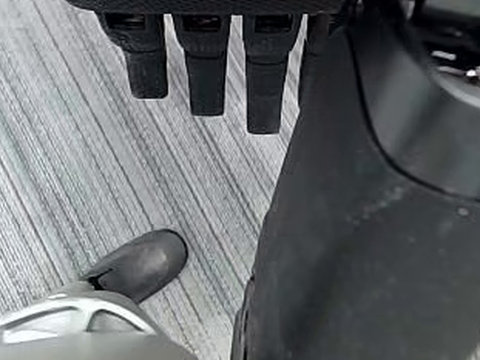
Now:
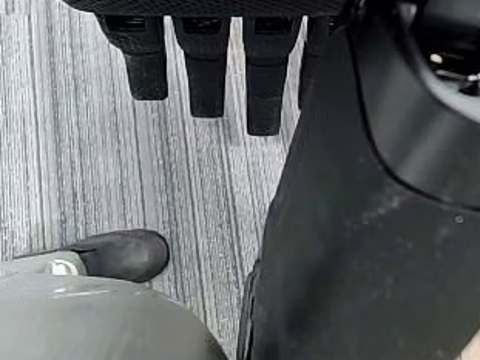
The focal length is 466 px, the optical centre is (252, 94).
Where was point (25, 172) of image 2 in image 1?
[14, 221]
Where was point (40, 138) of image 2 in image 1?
[15, 183]
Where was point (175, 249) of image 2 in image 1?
[191, 239]
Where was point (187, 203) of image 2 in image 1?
[185, 189]
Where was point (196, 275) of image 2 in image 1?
[221, 254]
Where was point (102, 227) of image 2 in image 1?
[111, 245]
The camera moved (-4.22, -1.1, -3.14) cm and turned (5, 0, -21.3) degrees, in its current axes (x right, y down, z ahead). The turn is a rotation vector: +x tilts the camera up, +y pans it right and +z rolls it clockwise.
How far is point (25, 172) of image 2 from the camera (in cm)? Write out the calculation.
Match in image 1: (14, 221)
Lens distortion: small
With the camera's turn undone = (14, 221) rotated by (-5, 0, 21.3) degrees = (-29, 167)
Shift in x = -29 - 25 = -54 px
Pixels from centre = -29 - 252 = -281 px
Depth = (focal length * move right - pixels from centre * move ahead) / shift = (466 * (-4.22) - (-281) * (-3.14)) / (-54) = (-1966.52 - 882.34) / (-54) = -2848.86 / (-54) = 52.8 cm
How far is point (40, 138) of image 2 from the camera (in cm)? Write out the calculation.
Match in image 1: (15, 183)
Lens distortion: small
With the camera's turn undone = (15, 183) rotated by (-5, 0, 21.3) degrees = (-12, 131)
Shift in x = -12 - 40 = -52 px
Pixels from centre = -12 - 252 = -264 px
Depth = (focal length * move right - pixels from centre * move ahead) / shift = (466 * (-4.22) - (-264) * (-3.14)) / (-52) = (-1966.52 - 828.96) / (-52) = -2795.48 / (-52) = 53.8 cm
